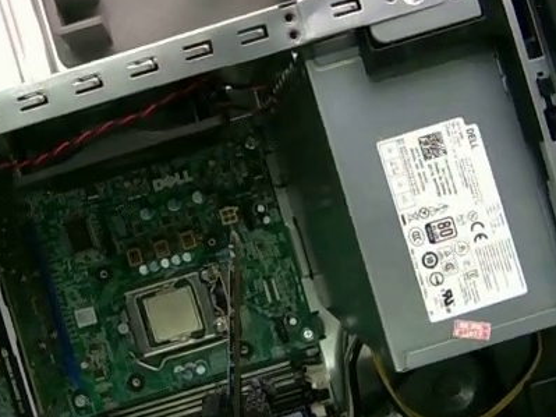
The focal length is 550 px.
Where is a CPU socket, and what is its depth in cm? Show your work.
Location: (172, 311)
Edges: (133, 329), (213, 305)
Span in the image = sqrt((213 - 133)^2 + (329 - 305)^2) = 84 px
True span ≈ 5.5 cm
Distance from the camera = focal length * true span / span in the image = 550 * 5.5 / 84 = 36.0 cm
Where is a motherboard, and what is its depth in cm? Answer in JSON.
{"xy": [82, 332], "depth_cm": 36.8}
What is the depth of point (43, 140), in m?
0.225
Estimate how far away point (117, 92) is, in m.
0.211
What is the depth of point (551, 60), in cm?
21.6
